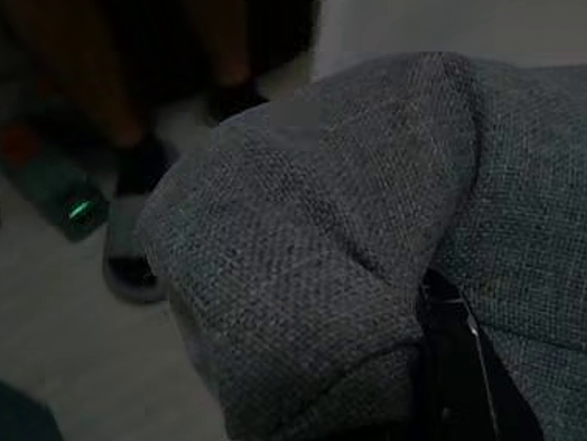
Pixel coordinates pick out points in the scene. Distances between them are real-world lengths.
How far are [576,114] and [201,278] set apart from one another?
0.251 feet

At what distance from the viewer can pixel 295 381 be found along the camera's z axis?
6.8 centimetres

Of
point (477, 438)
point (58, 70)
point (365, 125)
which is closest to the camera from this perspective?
point (477, 438)

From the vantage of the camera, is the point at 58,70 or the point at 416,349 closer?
the point at 416,349

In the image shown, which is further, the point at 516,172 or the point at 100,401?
the point at 100,401

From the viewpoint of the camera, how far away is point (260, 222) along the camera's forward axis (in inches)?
3.08

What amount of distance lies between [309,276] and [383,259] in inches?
0.51

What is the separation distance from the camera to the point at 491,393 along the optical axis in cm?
7.2

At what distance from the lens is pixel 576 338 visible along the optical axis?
9.9 cm

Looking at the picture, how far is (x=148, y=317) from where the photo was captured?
36.40 inches

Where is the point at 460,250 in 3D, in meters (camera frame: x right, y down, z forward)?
(0.028, 0.005, 0.104)

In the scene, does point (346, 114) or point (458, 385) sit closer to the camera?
point (458, 385)

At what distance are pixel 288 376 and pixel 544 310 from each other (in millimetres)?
52

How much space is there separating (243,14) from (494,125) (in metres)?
0.802

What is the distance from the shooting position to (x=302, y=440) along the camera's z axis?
0.231 feet

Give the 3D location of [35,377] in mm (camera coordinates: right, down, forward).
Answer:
(-352, 216, 904)

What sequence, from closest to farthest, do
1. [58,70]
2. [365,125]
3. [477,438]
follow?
[477,438]
[365,125]
[58,70]

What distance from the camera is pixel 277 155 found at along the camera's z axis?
0.087m

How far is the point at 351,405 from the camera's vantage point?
0.069m

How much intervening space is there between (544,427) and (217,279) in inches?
2.20

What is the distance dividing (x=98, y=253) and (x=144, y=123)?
0.679 feet

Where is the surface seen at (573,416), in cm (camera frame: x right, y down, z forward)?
(4.3, 3.0, 9.4)

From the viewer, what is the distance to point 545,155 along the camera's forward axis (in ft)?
0.340
